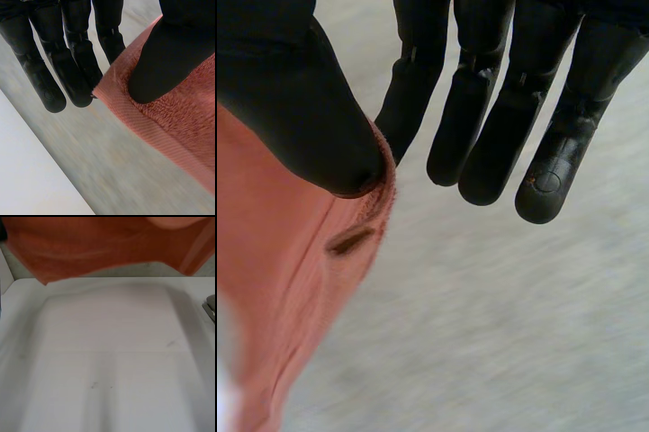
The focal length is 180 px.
### In this photo, does the spot at pixel column 119, row 199 lie less than 250 mm from the point the shot was taken from? Reply YES or NO.
NO

### Tell me how far into the scene the spot at pixel column 18, row 143 sits, measured from the camera. [mm] No need to be exact. Just the number.
570

### Quick check: how far is the spot at pixel column 73, row 171 from the spot at pixel column 144, row 161 in mm? No need to be exact. Just the number.
242

